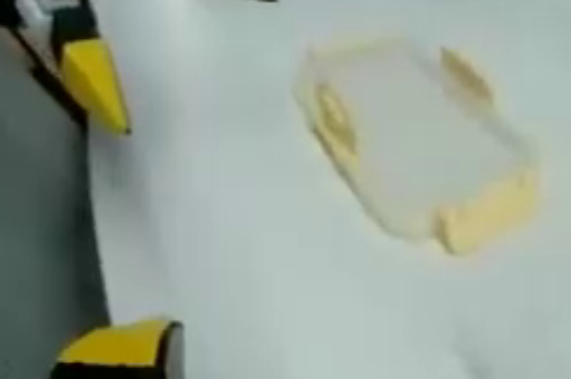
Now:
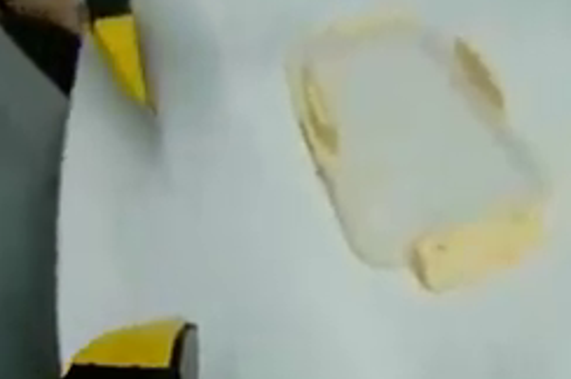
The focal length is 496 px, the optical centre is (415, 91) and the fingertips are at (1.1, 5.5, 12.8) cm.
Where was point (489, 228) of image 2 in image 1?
[495, 199]
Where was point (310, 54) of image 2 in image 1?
[322, 73]
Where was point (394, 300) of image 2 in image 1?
[422, 265]
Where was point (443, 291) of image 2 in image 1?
[465, 253]
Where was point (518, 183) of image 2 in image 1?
[510, 161]
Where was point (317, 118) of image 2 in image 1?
[333, 122]
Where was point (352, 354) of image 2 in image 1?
[394, 313]
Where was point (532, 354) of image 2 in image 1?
[549, 299]
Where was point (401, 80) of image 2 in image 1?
[397, 86]
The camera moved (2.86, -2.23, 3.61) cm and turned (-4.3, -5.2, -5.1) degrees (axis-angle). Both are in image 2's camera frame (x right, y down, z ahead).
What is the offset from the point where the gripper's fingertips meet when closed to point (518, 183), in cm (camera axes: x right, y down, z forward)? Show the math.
Match in image 1: (510, 161)
Lens distortion: small
Corrected for the turn = (510, 161) rotated by (4.3, 5.2, 5.1) degrees = (551, 135)
Disparity in y = 135 - 183 = -48 px
Pixels from centre = 135 - 91 = 44 px
Depth = (focal length × move down - pixels from centre × move ahead) / disparity = (496 × (-2.23) - 44 × 3.61) / (-48) = (-1106.08 - 158.84) / (-48) = -1264.92 / (-48) = 26.4 cm
Right of the camera ≈ 5.6 cm
Down from the camera ≈ 5.1 cm
From the fingertips = (right, down, depth) - fingertips = (5.6, 5.1, 26.4) - (1.1, 5.5, 12.8) = (4.5, -0.4, 13.6) cm
If I closed now, would that point be between the fingertips? no
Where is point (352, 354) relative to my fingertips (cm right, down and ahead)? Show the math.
Match in image 1: (394, 313)
Lens distortion: too large to triangulate
Depth by eye ≈ 18.2 cm
Right of the camera ≈ -2.6 cm
Down from the camera ≈ 10.8 cm
From the fingertips = (right, down, depth) - fingertips = (-2.6, 10.8, 18.2) - (1.1, 5.5, 12.8) = (-3.7, 5.3, 5.4) cm
If I closed now, would that point be between the fingertips? no
